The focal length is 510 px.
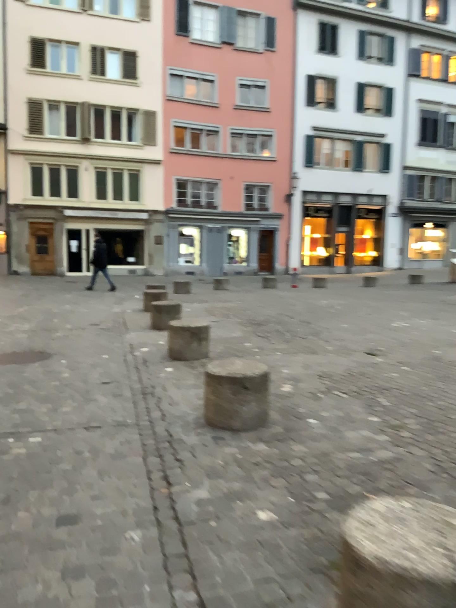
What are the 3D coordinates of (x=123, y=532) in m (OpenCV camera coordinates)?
(-0.48, 1.08, 2.35)

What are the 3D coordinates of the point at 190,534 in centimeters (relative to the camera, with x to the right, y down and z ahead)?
(-17, 109, 234)

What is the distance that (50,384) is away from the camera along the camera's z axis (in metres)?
4.71

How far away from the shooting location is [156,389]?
470 centimetres

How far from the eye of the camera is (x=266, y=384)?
12.1 feet

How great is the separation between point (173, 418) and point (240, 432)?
1.99ft

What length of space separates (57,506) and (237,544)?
95cm

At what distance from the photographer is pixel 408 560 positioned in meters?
1.45

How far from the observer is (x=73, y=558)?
214 centimetres

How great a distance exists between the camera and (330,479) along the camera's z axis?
288cm

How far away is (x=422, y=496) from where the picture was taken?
2672 mm

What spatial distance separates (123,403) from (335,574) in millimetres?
2580

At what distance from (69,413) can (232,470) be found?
5.18 feet

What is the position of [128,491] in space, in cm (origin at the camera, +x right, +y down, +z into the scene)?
(-53, 104, 274)

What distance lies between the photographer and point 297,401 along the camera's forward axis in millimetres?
4328

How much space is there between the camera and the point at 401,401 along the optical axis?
426 centimetres
